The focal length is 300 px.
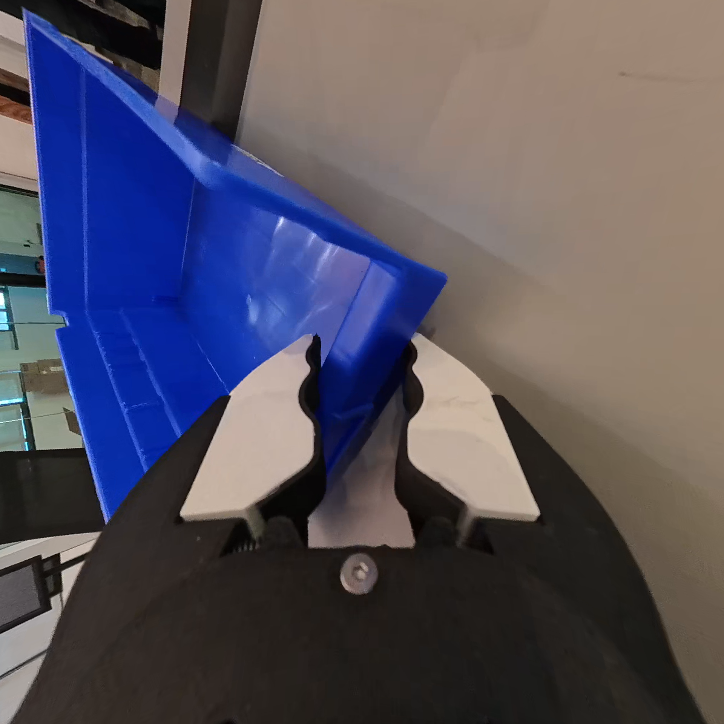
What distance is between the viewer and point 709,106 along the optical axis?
0.081 m

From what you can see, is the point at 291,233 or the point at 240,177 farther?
the point at 291,233

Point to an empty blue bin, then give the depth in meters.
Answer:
(164, 282), 0.319 meters

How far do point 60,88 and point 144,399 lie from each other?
21.3 cm

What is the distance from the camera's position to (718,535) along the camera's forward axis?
0.287 ft

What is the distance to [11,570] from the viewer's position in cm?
96.8

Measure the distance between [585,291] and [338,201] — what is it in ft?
0.428

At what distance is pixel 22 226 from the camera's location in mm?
3938

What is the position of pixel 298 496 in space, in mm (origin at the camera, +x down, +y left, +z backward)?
(31, 14, -69)

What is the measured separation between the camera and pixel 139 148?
23.8cm

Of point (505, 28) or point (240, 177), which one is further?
point (505, 28)

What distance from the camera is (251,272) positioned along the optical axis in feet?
0.763

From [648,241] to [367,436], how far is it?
14.2 centimetres

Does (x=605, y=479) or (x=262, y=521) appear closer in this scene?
(x=262, y=521)

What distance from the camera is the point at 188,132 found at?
0.073 meters

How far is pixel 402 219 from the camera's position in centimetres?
14.5

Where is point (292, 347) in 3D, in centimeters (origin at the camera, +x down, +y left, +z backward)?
(-0.5, 2.6, -11.4)

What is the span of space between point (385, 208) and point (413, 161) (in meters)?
0.023

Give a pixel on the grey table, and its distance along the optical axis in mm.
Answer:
(548, 196), 106 mm
